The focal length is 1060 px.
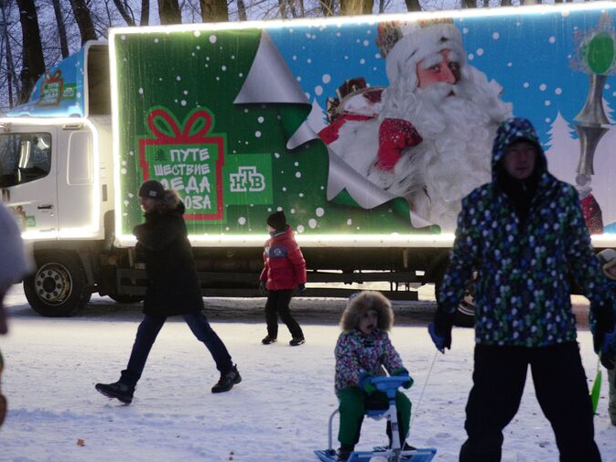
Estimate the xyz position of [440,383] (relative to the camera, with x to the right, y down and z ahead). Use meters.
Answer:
(1.01, 1.16, 8.06)

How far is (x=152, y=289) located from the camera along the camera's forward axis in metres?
7.55

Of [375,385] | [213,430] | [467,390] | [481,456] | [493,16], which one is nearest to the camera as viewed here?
[481,456]

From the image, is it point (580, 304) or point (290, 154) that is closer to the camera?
point (290, 154)

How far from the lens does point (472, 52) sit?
11.6 m

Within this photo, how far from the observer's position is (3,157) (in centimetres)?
1345

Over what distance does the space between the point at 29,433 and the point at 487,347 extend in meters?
3.38

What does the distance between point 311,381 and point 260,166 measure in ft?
14.8

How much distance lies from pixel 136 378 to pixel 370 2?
12025 mm

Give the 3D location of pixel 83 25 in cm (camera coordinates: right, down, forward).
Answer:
(-530, -487, 2491)

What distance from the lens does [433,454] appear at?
540 centimetres

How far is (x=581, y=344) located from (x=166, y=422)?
5098 mm

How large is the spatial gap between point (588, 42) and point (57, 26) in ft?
94.4

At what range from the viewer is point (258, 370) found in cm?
885

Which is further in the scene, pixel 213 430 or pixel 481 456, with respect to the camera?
pixel 213 430

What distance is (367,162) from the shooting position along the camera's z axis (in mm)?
11988

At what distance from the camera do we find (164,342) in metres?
10.9

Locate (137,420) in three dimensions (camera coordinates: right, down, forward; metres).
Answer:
(-1.11, 1.23, 6.85)

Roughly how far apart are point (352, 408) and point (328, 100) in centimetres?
713

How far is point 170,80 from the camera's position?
41.2 feet

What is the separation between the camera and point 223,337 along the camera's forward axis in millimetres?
11464

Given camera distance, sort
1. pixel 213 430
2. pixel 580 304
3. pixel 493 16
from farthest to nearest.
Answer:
pixel 580 304, pixel 493 16, pixel 213 430

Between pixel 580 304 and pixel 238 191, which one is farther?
pixel 580 304
